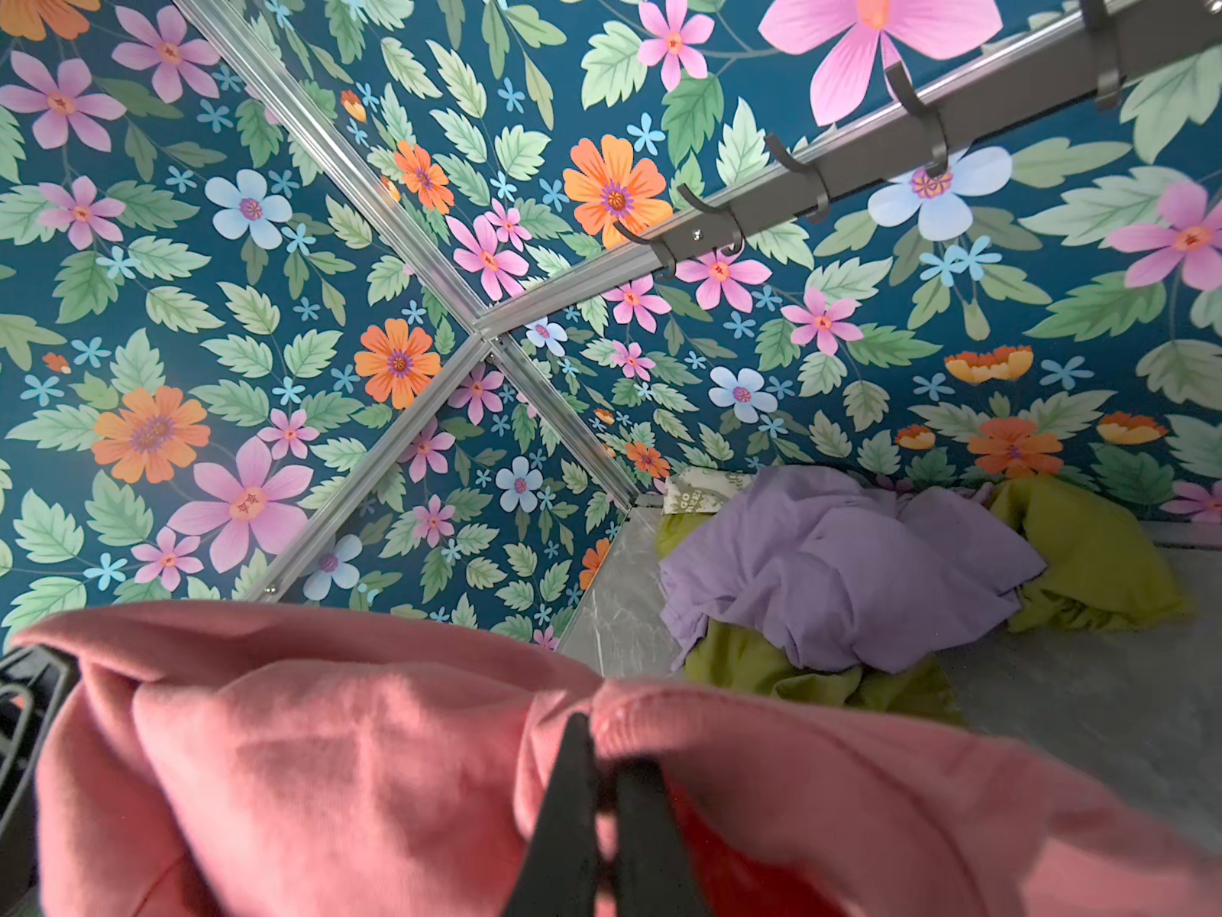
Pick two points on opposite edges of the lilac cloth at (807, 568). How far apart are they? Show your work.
Actual size ≈ 36.7 cm
Opposite edges: (663, 561), (1028, 579)
Size in pixels = √((1028 - 663)² + (579 - 561)²) = 365 px
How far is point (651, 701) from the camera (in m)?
0.081
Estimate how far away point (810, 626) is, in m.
0.455
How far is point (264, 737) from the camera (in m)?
0.127
